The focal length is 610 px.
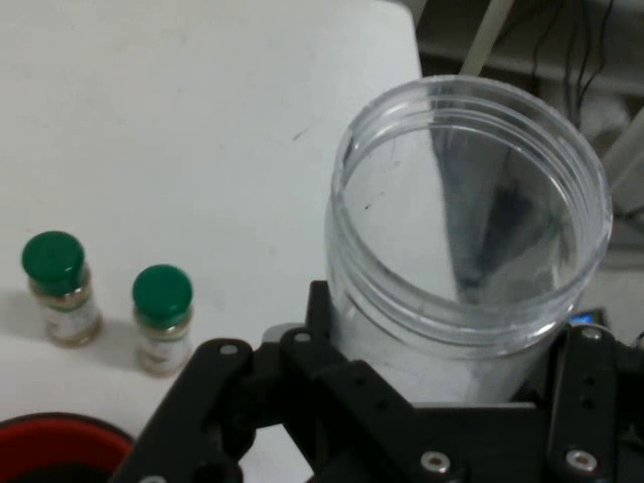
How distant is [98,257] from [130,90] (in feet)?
0.66

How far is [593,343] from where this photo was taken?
140mm

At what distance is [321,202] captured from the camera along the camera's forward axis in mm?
577

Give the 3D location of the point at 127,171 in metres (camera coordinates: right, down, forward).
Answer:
(-0.177, -0.063, 0.554)

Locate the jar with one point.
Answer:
(468, 243)

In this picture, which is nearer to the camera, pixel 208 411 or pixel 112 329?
pixel 208 411

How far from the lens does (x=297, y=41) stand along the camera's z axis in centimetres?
70.9

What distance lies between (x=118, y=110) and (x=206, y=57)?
0.12 m

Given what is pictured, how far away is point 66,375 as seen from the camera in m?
0.44

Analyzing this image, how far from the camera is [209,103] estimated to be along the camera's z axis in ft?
2.05

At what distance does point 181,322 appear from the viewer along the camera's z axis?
39.3 centimetres

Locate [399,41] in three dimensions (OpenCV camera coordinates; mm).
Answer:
(95, -244, 750)

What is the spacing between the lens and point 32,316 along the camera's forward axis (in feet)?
1.51

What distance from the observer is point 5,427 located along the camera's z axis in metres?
0.36

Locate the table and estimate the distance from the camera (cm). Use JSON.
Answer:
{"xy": [202, 121], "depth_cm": 60.7}

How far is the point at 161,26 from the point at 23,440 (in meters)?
0.47

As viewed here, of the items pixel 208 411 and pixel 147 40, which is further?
pixel 147 40

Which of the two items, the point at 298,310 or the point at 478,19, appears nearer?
the point at 298,310

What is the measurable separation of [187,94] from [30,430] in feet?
1.23
